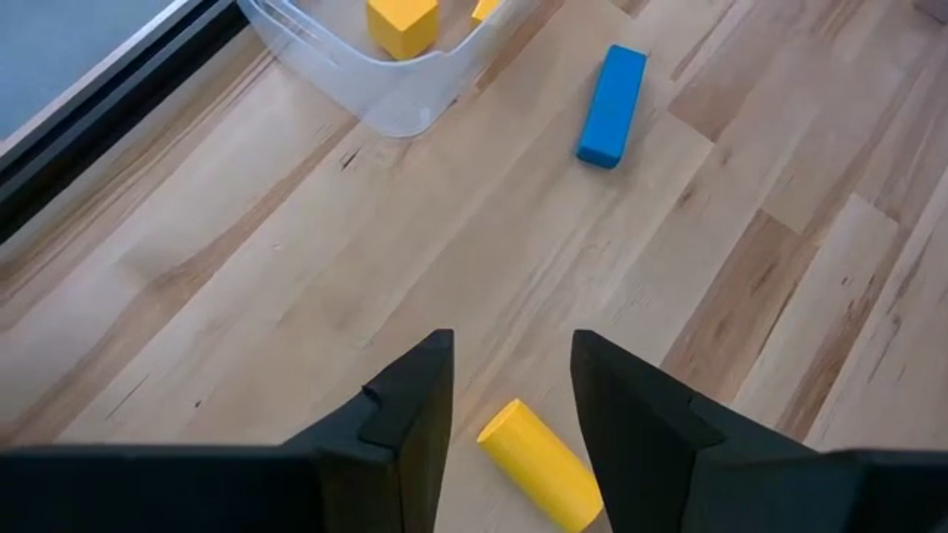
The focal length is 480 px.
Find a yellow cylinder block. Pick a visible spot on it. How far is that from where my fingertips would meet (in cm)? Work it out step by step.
Where the fingertips would meet: pixel (521, 354), depth: about 11.0 cm
Yellow cylinder block: pixel (542, 467), depth: about 22.2 cm
Forward = object depth - fingertip depth = 22.2 - 11.0 = 11.2 cm
Right of the fingertips: about 2.0 cm
Down from the fingertips: about 7.2 cm
Straight-line distance = sqrt(forward^2 + right^2 + down^2) = sqrt(11.2^2 + 2.0^2 + 7.2^2) = 13.5 cm
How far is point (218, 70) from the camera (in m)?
0.28
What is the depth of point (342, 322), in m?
0.25
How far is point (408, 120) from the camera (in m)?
0.27
